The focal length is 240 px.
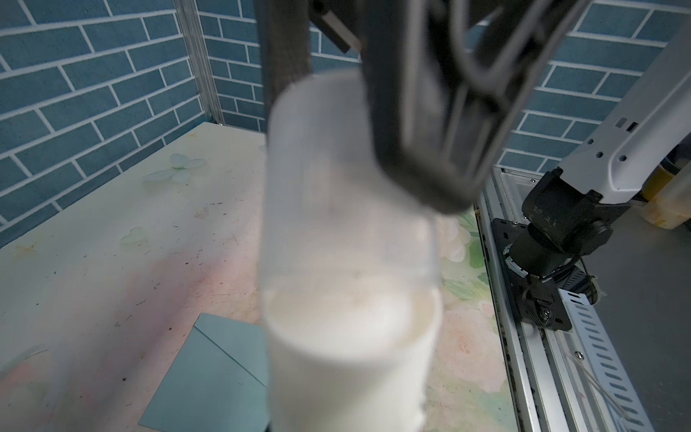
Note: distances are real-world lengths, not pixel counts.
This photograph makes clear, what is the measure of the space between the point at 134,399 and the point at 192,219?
0.257 m

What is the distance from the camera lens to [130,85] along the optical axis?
0.497 m

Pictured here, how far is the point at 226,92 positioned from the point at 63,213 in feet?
1.495

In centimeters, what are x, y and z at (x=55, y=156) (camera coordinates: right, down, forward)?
(-47.5, -12.9, 41.0)

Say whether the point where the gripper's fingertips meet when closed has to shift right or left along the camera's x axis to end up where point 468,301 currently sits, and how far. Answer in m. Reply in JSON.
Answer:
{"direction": "right", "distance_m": 0.194}

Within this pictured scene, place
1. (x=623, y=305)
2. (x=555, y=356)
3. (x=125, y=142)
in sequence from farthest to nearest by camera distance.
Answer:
1. (x=125, y=142)
2. (x=623, y=305)
3. (x=555, y=356)

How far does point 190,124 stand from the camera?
66.0 cm

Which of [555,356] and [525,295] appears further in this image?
[525,295]

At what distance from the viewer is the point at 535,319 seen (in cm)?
33.3

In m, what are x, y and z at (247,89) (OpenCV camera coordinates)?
(-0.240, -0.371, 0.656)

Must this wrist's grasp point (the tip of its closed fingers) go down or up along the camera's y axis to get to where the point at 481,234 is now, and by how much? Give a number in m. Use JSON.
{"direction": "up", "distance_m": 0.054}

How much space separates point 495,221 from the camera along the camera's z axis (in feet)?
1.504

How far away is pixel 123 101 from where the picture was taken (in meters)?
0.491

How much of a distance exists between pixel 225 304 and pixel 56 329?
0.625ft

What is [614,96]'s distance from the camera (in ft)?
1.547

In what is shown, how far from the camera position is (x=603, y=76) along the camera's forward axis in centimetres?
45.6

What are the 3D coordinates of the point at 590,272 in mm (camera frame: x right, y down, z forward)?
(425, 55, 403)

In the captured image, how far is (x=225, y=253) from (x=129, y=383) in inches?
7.01

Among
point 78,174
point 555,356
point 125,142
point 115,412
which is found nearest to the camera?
point 115,412

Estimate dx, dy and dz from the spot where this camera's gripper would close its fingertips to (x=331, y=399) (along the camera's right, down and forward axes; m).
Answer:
(0.000, -0.018, -0.042)

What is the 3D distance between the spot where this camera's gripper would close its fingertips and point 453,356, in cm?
26.7

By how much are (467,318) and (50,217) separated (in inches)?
27.62

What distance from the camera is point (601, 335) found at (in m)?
0.331

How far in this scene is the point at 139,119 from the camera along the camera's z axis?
529 millimetres

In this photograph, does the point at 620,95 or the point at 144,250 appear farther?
the point at 620,95

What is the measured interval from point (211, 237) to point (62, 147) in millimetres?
304

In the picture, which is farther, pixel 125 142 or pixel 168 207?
pixel 125 142
